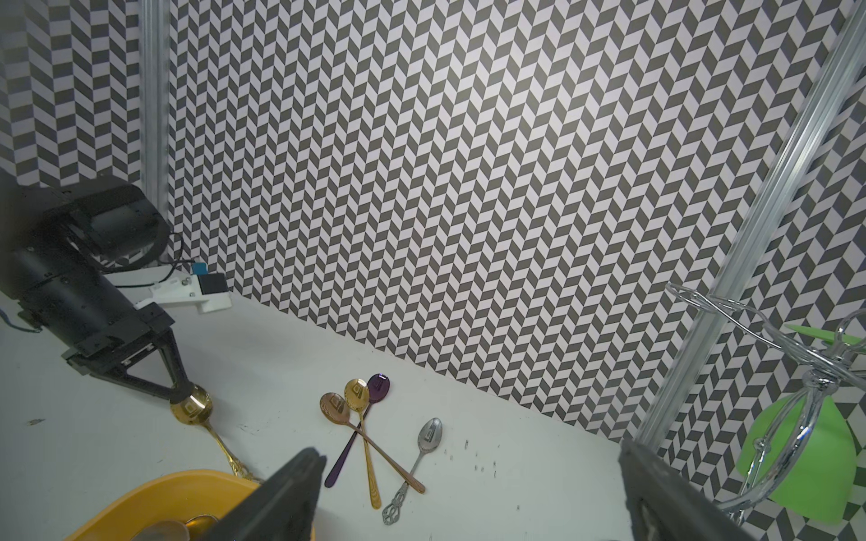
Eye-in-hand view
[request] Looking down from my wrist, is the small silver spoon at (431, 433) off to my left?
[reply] yep
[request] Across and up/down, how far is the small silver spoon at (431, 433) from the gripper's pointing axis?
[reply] left: 1.3 inches, then down: 13.4 inches
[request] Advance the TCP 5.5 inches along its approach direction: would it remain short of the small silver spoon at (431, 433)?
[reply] yep
